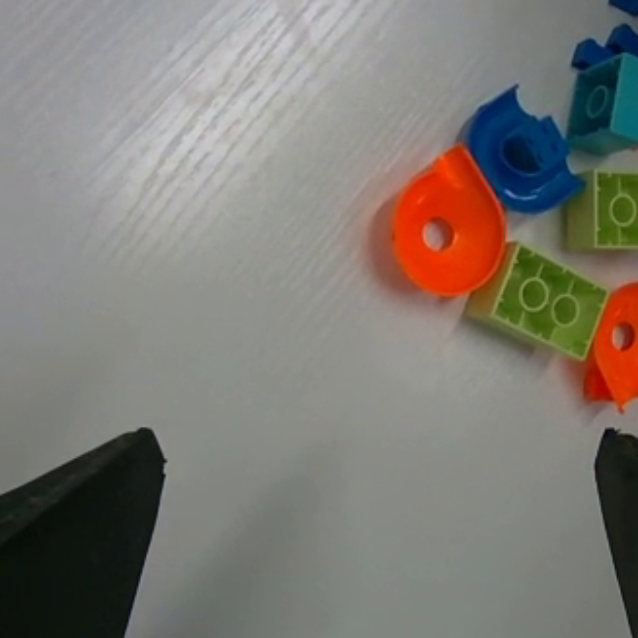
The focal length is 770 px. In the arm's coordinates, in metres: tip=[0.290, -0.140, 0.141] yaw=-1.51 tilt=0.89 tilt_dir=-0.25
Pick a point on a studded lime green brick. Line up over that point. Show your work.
Studded lime green brick: at (543, 303)
Where the gripper would land: (256, 395)
Offset right in the picture ≈ 0.110 m
Offset up in the picture ≈ 0.033 m
Picture right, in the arm's axes = (cos(yaw), sin(yaw)) = (cos(-1.51), sin(-1.51)) = (0.061, -0.998)
Picture up, in the arm's axes = (-sin(yaw), cos(yaw)) = (0.998, 0.061)
Move = offset right · picture right + offset up · picture up = 0.110 · (0.061, -0.998) + 0.033 · (0.998, 0.061) = (0.040, -0.108) m
Goal = tip + move = (0.290, -0.140) + (0.040, -0.108) = (0.330, -0.248) m
Length of the move = √(0.040² + (-0.108)²) = 0.115 m
Lined up before moving (within 0.02 m)? 0.115 ≥ 0.02, so no
